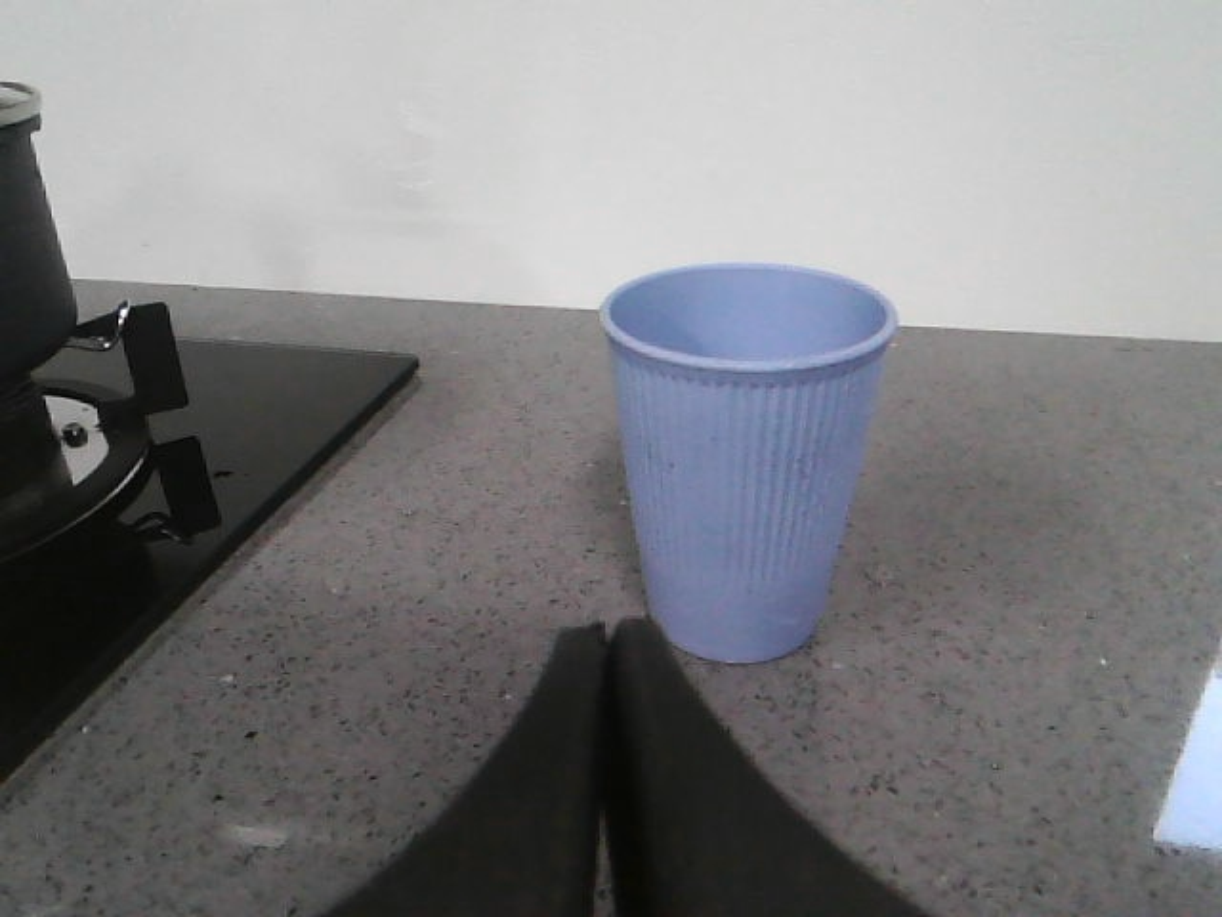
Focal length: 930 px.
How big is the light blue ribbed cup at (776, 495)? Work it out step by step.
True size ~ 12.1 cm
Opposite edges: (740, 264), (800, 643)
Size in the image = sqrt((800 - 740)**2 + (643 - 264)**2) = 384 px
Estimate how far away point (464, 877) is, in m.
0.06
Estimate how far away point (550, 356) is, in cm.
50.6
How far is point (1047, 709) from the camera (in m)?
0.27
